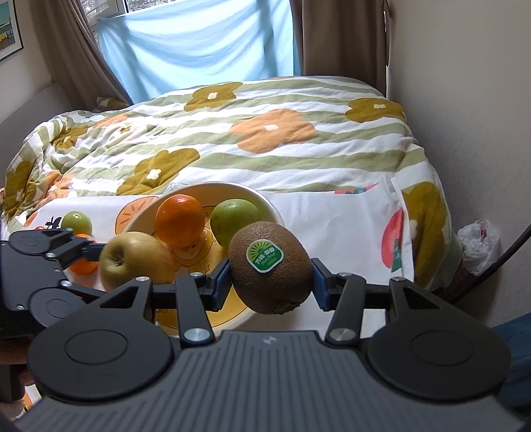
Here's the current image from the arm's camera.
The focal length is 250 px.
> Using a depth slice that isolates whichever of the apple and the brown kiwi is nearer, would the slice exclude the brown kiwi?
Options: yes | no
no
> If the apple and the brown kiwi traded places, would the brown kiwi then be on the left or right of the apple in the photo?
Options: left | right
left
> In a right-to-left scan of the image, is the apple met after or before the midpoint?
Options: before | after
after
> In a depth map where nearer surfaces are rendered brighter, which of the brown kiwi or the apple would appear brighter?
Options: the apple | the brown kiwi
the brown kiwi
